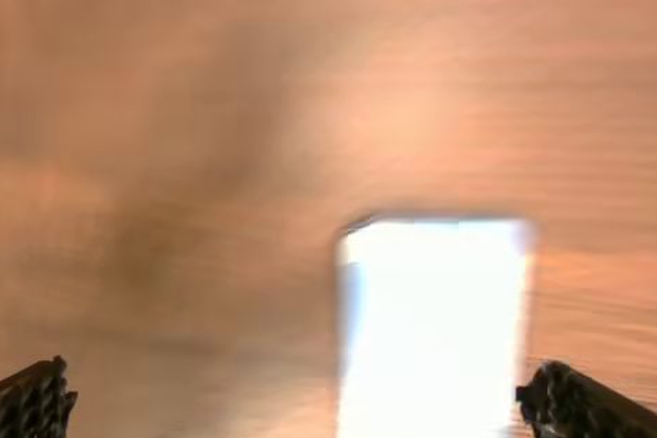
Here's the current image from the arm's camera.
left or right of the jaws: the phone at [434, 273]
Right, no doubt.
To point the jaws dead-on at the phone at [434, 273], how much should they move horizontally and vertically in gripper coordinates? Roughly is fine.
Shift 7 centimetres to the right and 4 centimetres down.
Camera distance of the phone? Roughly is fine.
Roughly 20 centimetres from the viewpoint.
